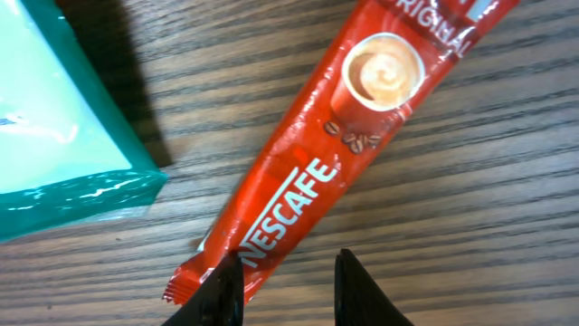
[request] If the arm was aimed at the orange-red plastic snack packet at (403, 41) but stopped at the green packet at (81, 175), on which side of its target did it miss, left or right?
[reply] left
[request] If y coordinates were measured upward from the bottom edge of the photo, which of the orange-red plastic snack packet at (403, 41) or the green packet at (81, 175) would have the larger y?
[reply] the orange-red plastic snack packet
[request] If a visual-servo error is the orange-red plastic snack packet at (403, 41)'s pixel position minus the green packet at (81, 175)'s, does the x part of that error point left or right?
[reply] right
